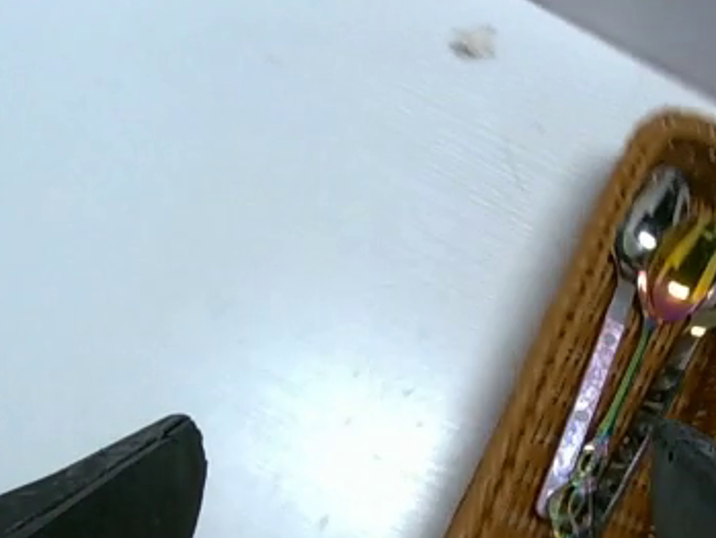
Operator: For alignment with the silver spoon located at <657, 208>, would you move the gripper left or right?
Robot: right
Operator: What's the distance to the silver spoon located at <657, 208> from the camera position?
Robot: 18.0 in
